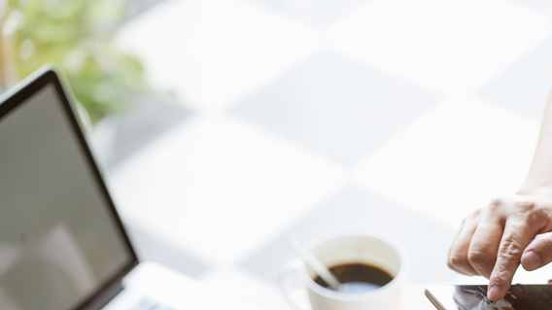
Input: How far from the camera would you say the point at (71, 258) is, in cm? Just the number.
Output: 101.8
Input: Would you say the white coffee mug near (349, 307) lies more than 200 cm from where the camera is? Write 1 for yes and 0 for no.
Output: 0
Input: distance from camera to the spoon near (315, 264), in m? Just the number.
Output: 1.026
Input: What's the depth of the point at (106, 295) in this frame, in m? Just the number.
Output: 1.062
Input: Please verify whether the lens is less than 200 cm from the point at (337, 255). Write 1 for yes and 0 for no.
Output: 1
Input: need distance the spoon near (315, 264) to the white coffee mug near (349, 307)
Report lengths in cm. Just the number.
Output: 6.0
